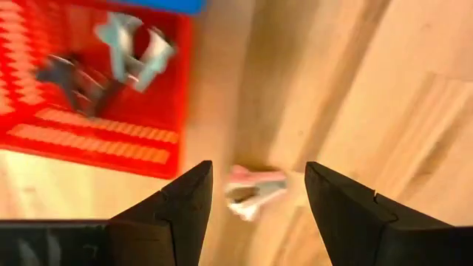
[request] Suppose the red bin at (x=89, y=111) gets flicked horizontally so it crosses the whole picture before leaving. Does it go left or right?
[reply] Right
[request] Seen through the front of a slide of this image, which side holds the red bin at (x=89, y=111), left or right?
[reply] Left
